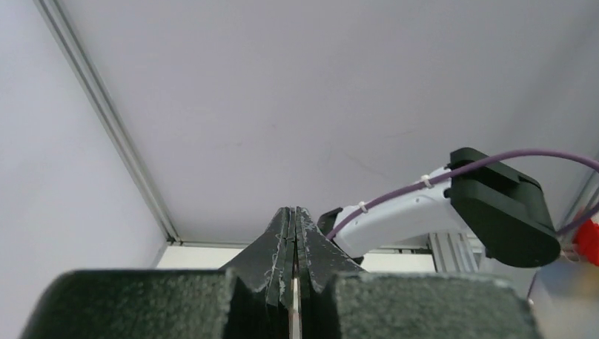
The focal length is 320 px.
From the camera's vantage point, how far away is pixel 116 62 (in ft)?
2.094

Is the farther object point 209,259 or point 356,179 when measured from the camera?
point 209,259

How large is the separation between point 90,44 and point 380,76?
21.97 inches

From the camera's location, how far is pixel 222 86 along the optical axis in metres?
0.639

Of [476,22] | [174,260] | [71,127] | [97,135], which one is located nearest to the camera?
[476,22]

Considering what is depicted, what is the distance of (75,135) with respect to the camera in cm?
64.1

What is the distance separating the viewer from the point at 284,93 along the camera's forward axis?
2.073 ft

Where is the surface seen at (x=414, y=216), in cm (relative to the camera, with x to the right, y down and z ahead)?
(12.3, 5.0, 34.2)

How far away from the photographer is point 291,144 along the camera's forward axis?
0.704 meters

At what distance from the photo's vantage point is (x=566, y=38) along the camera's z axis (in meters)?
0.505

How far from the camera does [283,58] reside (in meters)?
0.588

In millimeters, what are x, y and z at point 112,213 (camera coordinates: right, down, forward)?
(-438, 102, 742)

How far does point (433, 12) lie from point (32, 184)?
73.6 centimetres

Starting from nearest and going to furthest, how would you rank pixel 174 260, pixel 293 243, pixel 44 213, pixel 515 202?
pixel 293 243
pixel 515 202
pixel 44 213
pixel 174 260

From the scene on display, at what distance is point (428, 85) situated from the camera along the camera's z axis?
0.583 metres

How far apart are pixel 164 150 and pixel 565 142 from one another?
853 mm

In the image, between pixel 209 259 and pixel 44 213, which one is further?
pixel 209 259

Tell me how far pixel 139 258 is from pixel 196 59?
21.40 inches

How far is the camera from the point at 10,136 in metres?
0.518

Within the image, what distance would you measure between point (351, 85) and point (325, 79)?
5.1 cm

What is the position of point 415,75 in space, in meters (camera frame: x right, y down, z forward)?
(0.206, -0.168, 0.574)

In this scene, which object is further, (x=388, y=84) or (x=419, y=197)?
(x=388, y=84)

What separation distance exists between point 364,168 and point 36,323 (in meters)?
0.709
